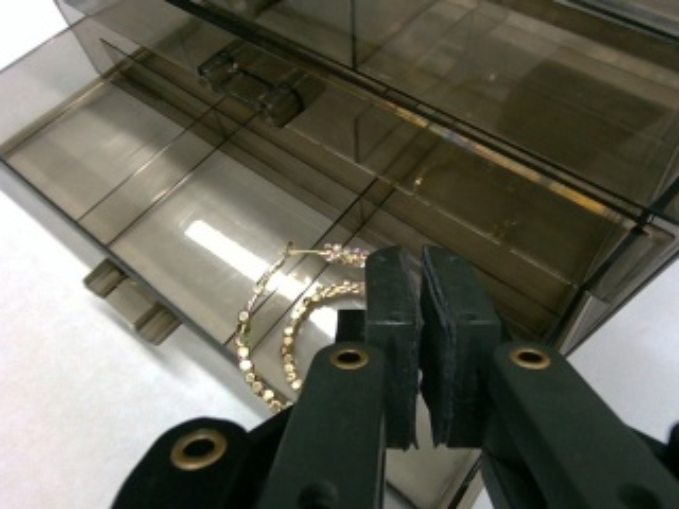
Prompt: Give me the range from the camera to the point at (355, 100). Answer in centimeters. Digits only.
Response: 11.8

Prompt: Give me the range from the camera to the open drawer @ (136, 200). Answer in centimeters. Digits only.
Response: 18.3

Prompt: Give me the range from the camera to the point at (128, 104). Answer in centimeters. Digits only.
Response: 21.3

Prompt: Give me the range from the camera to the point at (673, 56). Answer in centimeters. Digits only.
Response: 6.4

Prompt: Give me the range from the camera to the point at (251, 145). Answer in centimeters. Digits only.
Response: 18.5

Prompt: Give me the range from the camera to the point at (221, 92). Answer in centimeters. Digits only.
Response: 14.0

